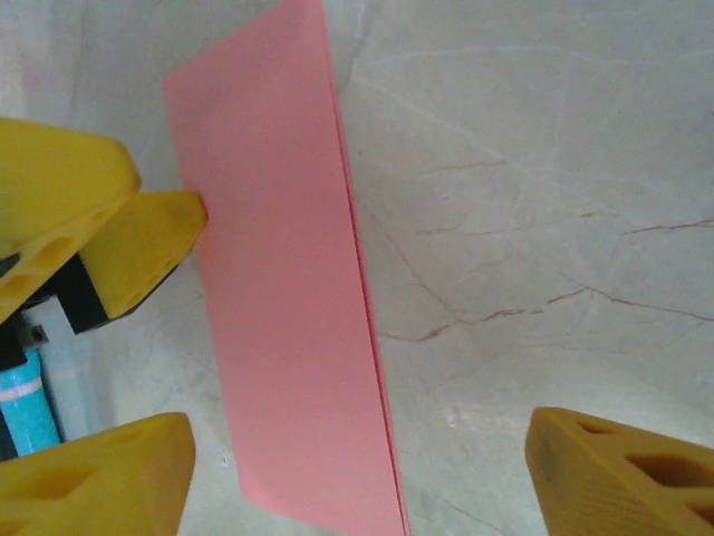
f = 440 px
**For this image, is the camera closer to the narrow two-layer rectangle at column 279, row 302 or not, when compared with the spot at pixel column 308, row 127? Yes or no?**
no

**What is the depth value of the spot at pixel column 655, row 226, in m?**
0.093 m

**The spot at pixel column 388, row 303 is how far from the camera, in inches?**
5.6 in

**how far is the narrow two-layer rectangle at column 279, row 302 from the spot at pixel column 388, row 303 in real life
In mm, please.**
53 mm

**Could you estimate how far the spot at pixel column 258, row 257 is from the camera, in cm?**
17.8 cm

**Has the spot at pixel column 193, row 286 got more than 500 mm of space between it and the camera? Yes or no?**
no

